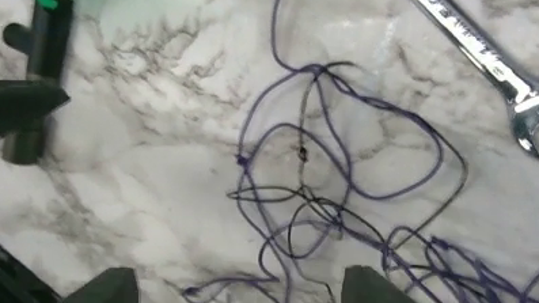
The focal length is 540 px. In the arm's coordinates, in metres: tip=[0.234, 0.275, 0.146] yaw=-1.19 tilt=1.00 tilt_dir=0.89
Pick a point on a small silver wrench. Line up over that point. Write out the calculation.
Small silver wrench: at (534, 102)
Spot straight below the gripper: (412, 238)
Gap right in the image ≈ 0.053 m
Gap up in the image ≈ 0.058 m
Image right, in the arm's axes = (cos(yaw), sin(yaw)) = (cos(-1.19), sin(-1.19)) = (0.372, -0.928)
Image up, in the arm's axes = (-sin(yaw), cos(yaw)) = (0.928, 0.372)
Move = gap right × image right + gap up × image up = 0.053 × (0.372, -0.928) + 0.058 × (0.928, 0.372) = (0.074, -0.028) m
Target = tip + move = (0.234, 0.275) + (0.074, -0.028) = (0.308, 0.247) m
Length of the move = √(0.074² + (-0.028)²) = 0.079 m
Already lined up (within 0.02 m)? 0.079 ≥ 0.02, so no
